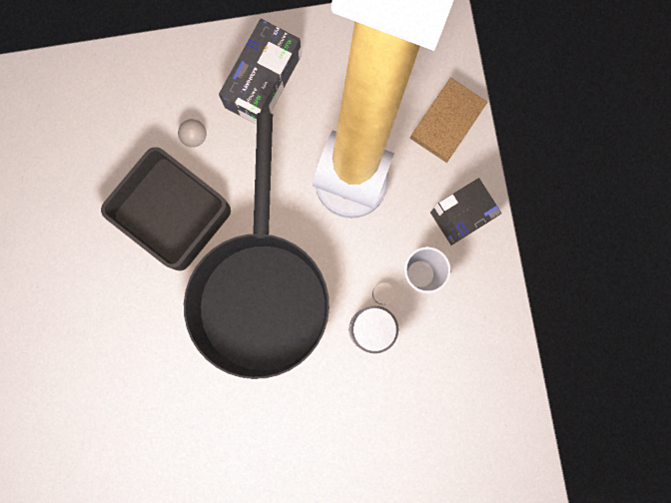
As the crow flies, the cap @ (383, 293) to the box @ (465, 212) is 18 cm.
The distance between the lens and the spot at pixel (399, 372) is 118 cm.
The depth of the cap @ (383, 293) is 117 cm.
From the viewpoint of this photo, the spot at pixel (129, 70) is 122 cm away.
